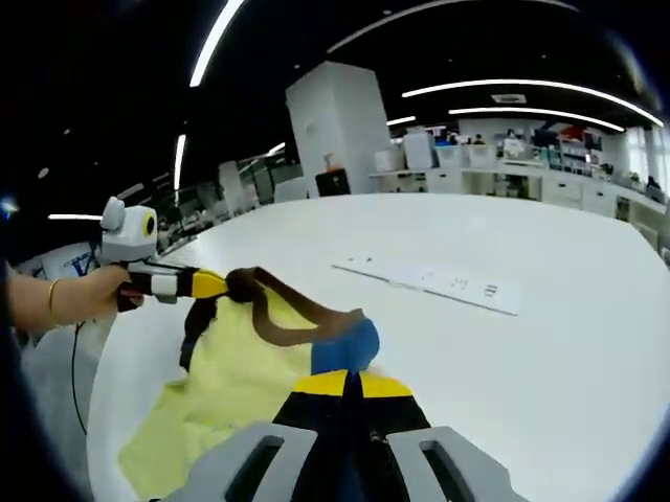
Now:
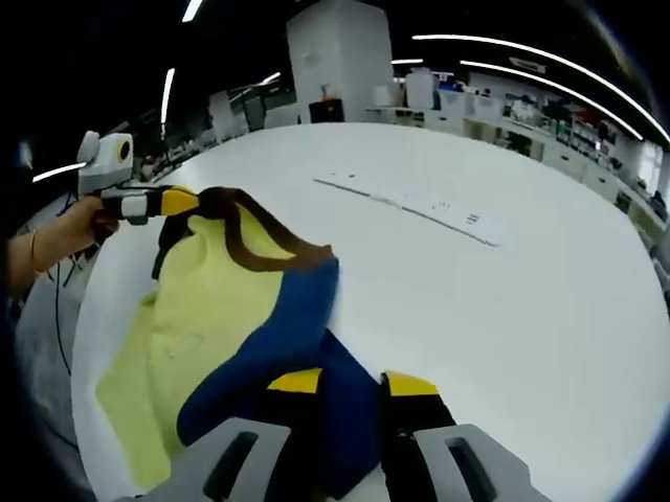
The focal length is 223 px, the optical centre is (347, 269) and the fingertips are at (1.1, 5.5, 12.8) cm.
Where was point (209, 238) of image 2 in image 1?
[238, 321]
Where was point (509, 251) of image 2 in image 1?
[527, 316]
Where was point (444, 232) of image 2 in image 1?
[465, 310]
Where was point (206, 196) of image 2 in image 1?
[232, 278]
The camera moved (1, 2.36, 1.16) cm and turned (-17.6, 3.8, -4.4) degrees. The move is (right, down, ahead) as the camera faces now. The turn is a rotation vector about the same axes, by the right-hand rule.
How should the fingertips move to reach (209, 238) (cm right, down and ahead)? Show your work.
Match in image 1: (238, 321)
Lens distortion: too large to triangulate
Depth by eye ≈ 19.8 cm
Right of the camera ≈ -14.3 cm
Down from the camera ≈ -3.2 cm
From the fingertips = (right, down, depth) - fingertips = (-14.3, -3.2, 19.8) - (1.1, 5.5, 12.8) = (-15.4, -8.7, 7.0) cm
Would the fingertips close on that exact spot? no
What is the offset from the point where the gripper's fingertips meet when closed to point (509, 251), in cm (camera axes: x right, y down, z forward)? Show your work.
Match in image 1: (527, 316)
Lens distortion: too large to triangulate
Depth by eye ≈ 17.9 cm
Right of the camera ≈ 16.2 cm
Down from the camera ≈ -1.8 cm
From the fingertips = (right, down, depth) - fingertips = (16.2, -1.8, 17.9) - (1.1, 5.5, 12.8) = (15.1, -7.3, 5.1) cm
Would the fingertips close on that exact spot? no
